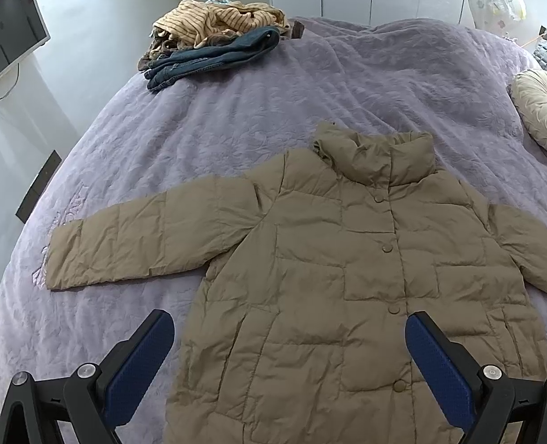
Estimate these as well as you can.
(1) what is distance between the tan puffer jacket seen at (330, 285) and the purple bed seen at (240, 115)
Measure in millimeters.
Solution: 454 mm.
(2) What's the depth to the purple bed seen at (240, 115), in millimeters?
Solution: 617 mm.
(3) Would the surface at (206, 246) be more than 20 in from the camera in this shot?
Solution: No.
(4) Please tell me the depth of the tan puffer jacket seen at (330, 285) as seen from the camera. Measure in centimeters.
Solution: 34.9 cm.
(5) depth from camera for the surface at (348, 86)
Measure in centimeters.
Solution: 68.2 cm.
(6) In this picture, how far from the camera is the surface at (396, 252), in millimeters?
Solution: 369 mm.
